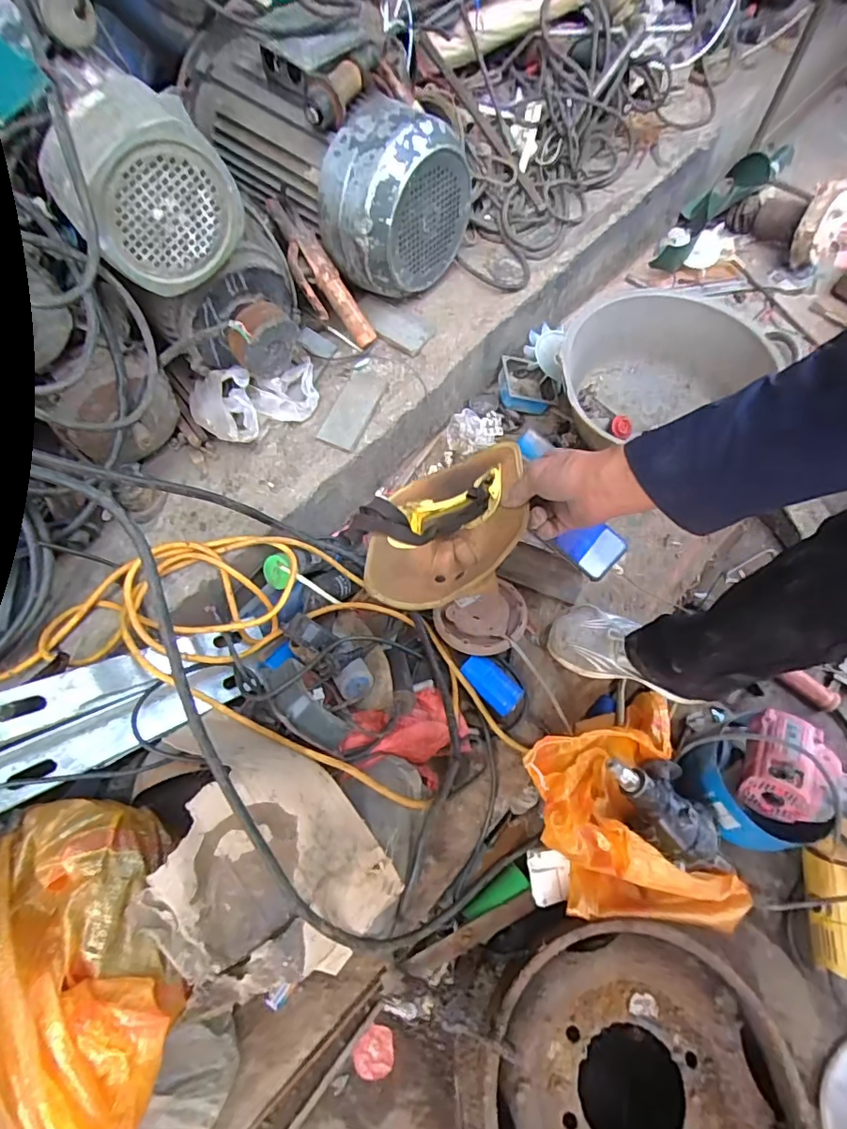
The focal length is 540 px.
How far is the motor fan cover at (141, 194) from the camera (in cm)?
61.9
